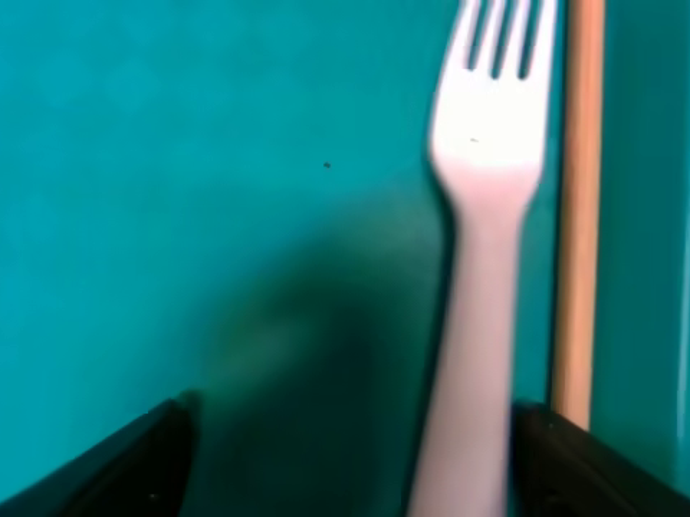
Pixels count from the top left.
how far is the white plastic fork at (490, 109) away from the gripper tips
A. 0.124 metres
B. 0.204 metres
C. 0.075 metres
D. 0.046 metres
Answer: C. 0.075 metres
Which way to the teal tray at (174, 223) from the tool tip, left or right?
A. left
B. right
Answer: A. left
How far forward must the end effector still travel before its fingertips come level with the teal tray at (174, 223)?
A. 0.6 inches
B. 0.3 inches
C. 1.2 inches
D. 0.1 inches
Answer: C. 1.2 inches
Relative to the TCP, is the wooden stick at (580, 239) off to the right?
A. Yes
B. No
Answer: A. Yes
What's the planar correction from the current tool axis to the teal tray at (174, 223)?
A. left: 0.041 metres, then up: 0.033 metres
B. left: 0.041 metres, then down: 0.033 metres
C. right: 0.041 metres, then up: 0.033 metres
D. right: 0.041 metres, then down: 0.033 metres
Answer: A. left: 0.041 metres, then up: 0.033 metres
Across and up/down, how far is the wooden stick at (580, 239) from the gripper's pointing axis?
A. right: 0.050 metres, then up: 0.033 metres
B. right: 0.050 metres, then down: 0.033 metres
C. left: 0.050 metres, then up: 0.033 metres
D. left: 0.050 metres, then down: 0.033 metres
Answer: A. right: 0.050 metres, then up: 0.033 metres
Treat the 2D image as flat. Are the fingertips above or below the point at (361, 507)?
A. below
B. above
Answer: B. above
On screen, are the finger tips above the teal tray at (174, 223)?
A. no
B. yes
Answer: A. no
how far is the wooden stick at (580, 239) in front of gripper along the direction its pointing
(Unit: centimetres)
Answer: 2.2 centimetres
